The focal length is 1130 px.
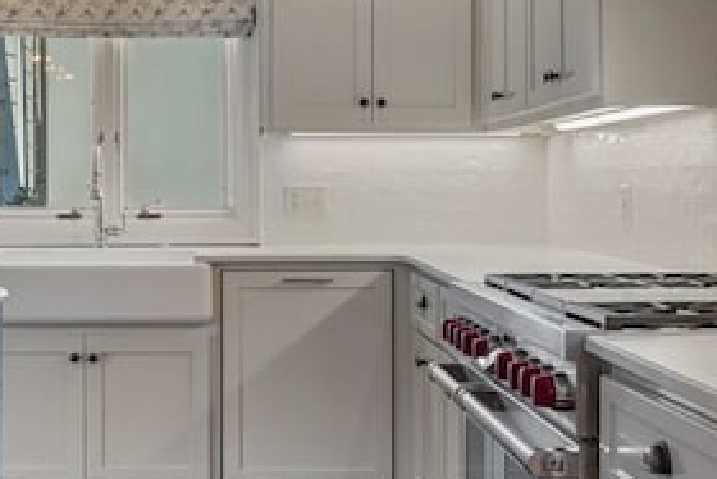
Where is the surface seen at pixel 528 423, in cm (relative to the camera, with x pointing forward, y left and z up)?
(219, -31, -34)

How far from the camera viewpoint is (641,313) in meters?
2.01

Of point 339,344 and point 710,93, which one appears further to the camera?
point 339,344

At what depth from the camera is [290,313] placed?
12.7 ft

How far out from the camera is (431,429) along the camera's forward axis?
3.54 m

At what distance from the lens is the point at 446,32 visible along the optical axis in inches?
163

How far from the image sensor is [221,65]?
4.45 m

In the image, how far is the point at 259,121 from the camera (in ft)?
13.6

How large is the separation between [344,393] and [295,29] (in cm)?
131

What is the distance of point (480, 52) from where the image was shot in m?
4.14

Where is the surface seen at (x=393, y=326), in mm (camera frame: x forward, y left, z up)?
(3924, -113, -297)

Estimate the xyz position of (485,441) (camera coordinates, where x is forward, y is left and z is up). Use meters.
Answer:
(2.55, -0.27, -0.44)

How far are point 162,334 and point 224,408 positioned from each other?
1.10ft

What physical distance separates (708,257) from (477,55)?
1426mm

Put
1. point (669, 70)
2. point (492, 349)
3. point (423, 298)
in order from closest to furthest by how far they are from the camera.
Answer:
point (492, 349) < point (669, 70) < point (423, 298)

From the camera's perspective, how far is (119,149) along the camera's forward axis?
14.4ft

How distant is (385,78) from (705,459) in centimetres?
278

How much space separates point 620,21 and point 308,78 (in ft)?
4.87

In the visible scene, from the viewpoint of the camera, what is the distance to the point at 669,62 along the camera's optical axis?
2.91 metres

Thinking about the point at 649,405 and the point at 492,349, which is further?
the point at 492,349

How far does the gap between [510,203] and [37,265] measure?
72.3 inches

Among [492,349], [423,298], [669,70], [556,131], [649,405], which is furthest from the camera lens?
[556,131]

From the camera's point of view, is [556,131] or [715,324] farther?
[556,131]
